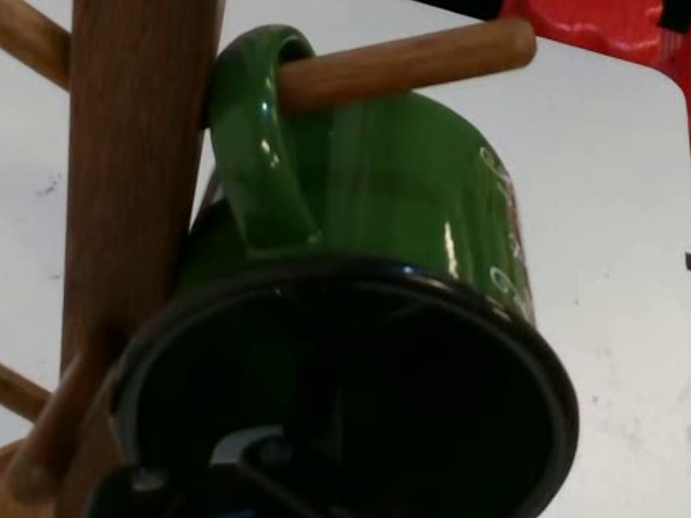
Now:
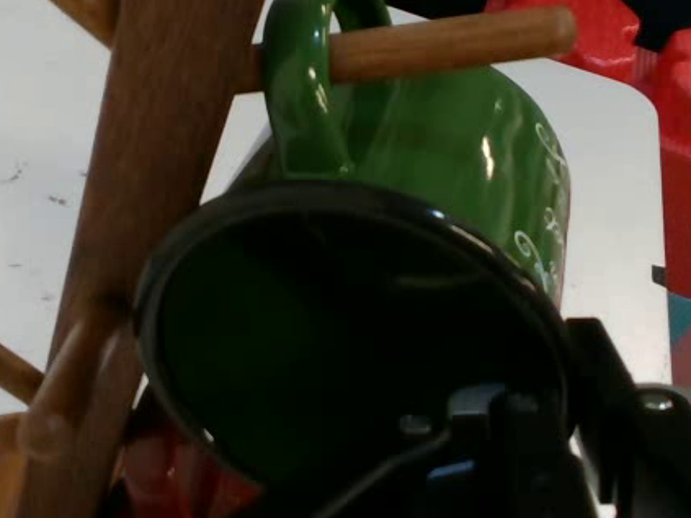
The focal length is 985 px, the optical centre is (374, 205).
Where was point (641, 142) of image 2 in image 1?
[669, 129]
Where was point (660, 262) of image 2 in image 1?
out of view
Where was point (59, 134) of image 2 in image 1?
hidden
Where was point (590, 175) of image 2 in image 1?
[619, 164]
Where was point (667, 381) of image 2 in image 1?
out of view
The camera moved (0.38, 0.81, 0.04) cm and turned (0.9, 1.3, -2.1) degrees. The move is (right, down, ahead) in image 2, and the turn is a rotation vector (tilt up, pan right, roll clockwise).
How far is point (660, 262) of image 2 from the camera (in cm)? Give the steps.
In image 1: out of view, so can't triangulate
Depth by eye ≈ 58.9 cm
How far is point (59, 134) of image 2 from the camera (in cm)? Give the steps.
In image 1: hidden, so can't triangulate
Depth by eye ≈ 54.1 cm
